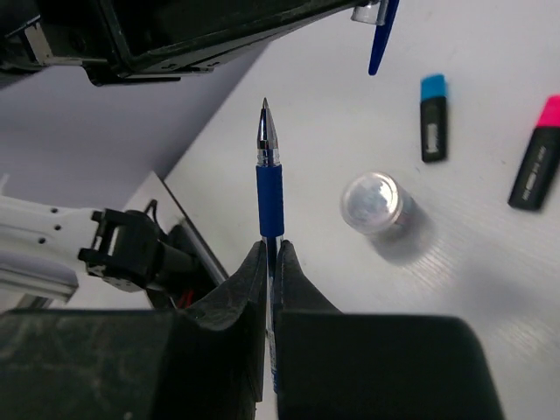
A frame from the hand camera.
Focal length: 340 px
how far apart the spot at pixel column 139, row 306 and the thin blue pen @ column 269, row 184
In centimetres, please. Roughly is fine.
50 cm
How far back from the spot at pixel column 258, row 299 is the round greyish tub @ column 376, row 201 along the optical axis in centimetres? Roughly is fine.
23 cm
what is distance of the thin blue pen @ column 269, row 184 to the camera
In centimetres, please. Roughly is fine.
13 cm
